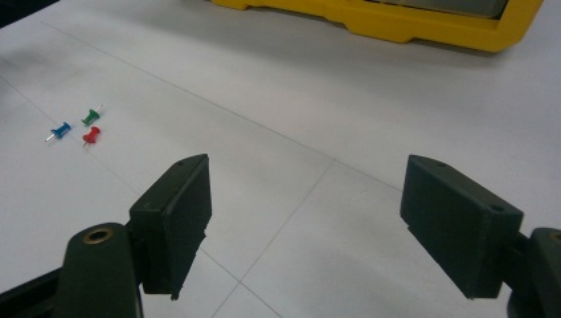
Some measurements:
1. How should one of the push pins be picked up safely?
Grip it by its coloured plastic head and keep clear of the sharp metal point.
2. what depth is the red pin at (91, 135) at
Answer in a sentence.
The red pin at (91, 135) lies at roughly 0.239 metres from the camera.
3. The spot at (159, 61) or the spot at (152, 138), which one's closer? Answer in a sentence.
The nearer to the camera, of the spot at (152, 138) and the spot at (159, 61), is the spot at (152, 138).
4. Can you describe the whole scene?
A pale, flat surface marked with thin straight lines fills most of the view. Three push pins, one blue, one green and one red, lie close together on the left, and the lower part of a yellow object is visible along the top. Two dark gripper fingers reach in from the lower left and right, with nothing held between them.
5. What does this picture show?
It shows a robot gripper's two dark fingers over a pale surface, with three colourful push pins to the left and part of a yellow object at the top.
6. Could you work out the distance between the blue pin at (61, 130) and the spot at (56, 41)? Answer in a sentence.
The vector from the blue pin at (61, 130) to the spot at (56, 41) has a length of 0.204 metres.
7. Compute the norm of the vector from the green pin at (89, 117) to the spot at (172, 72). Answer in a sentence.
The segment joining the green pin at (89, 117) and the spot at (172, 72) has a length of 0.087 metres.
